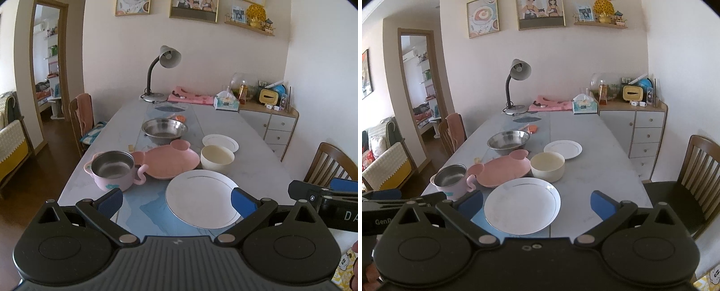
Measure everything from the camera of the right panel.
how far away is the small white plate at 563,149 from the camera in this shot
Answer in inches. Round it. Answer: 28
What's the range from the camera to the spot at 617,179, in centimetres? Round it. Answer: 50
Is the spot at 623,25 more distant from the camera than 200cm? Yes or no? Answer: No.
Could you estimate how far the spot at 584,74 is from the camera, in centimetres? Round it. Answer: 127
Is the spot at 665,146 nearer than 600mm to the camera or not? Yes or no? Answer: No.
